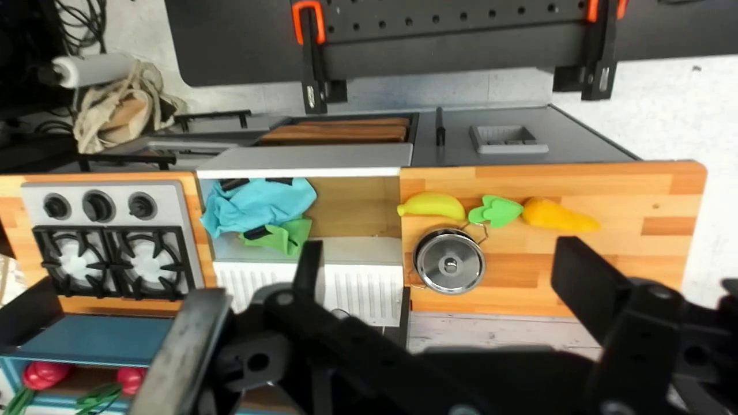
What distance separates the spot at pixel x=612, y=102 from the camera? Round it.
About 1.07 m
What distance separates the spot at pixel x=97, y=74 from the camera? Round it.
About 1.30 m
Give the pixel coordinates of a silver-grey stovetop.
x=119, y=215
